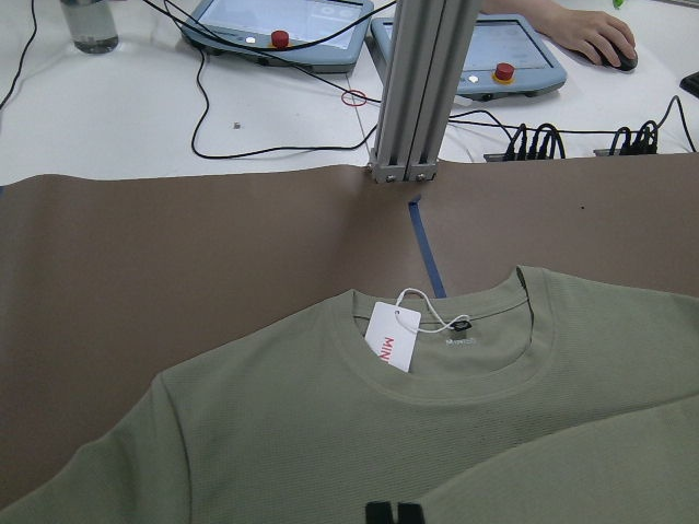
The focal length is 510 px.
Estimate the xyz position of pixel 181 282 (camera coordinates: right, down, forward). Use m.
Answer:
(-0.145, 0.018, 0.436)

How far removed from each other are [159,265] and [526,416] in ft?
1.080

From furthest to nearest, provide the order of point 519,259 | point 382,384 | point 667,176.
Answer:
point 667,176
point 519,259
point 382,384

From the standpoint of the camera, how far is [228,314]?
421 mm

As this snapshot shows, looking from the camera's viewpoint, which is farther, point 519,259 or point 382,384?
point 519,259

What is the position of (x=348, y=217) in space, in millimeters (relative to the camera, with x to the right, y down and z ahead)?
(-1, -44, 499)

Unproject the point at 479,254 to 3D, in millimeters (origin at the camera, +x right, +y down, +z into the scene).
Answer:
(125, -7, 485)

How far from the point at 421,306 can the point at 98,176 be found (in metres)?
0.462

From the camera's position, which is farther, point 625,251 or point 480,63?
point 480,63

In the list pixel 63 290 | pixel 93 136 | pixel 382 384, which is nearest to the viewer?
pixel 382 384

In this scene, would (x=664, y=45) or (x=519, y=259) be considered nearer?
(x=519, y=259)

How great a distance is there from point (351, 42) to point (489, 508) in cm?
74.8

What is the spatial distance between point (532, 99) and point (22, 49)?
0.833 metres

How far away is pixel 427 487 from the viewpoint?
0.347 metres

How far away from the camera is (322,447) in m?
0.358

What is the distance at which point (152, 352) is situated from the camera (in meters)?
0.395

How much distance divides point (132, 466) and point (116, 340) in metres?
0.102

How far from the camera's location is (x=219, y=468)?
343mm

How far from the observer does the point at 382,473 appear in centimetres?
35.1

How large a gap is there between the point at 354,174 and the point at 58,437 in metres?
0.351

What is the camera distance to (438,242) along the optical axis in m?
0.489

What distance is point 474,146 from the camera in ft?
2.476

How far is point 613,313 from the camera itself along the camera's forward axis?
454mm
